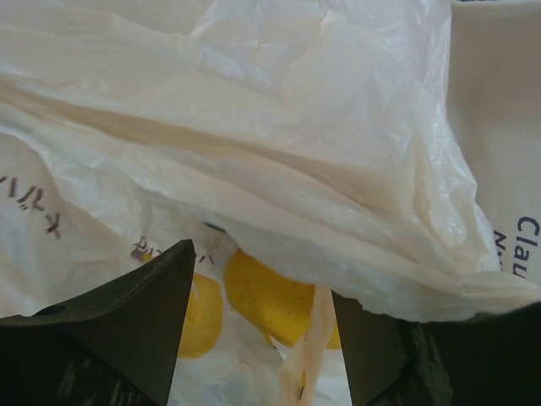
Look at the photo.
**Question:** Of the point at 96,330 and the point at 181,264, which is a longer way from the camera?
**Answer:** It would be the point at 181,264.

**Question:** Checking: how far is the point at 151,356 from my camera right now, in millimeters?
**Answer:** Depth: 99 mm.

**Question:** Give me the range from the camera to the point at 99,344. Use millimeters.
**Answer:** Estimated at 70 mm.

**Question:** the depth at the point at 467,366, in millimeters?
**Answer:** The camera is 49 mm from the point at 467,366.

